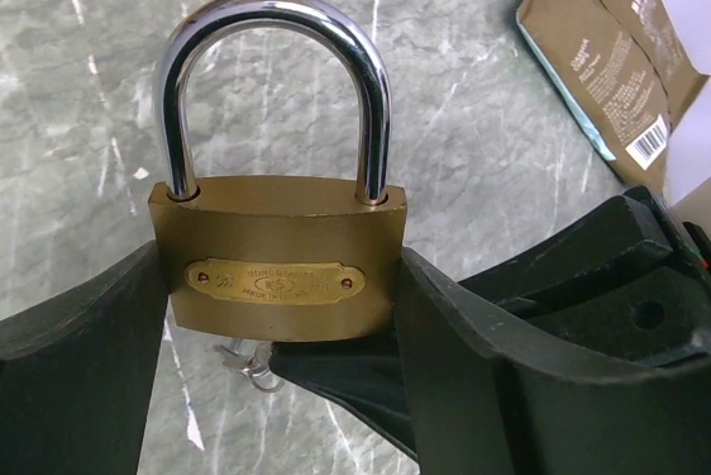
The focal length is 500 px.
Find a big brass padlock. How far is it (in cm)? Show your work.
Position in the image: (271, 257)
Edges: (168, 161), (385, 168)
Span in pixels = sqrt((385 - 168)**2 + (168 - 161)**2) = 217 px
Physical span ~ 5.2 cm
Depth = focal length * physical span / span in pixels = 500 * 5.2 / 217 = 12.0 cm
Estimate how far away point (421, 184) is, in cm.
35.6
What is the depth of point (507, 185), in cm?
41.0
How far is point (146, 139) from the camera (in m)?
0.251
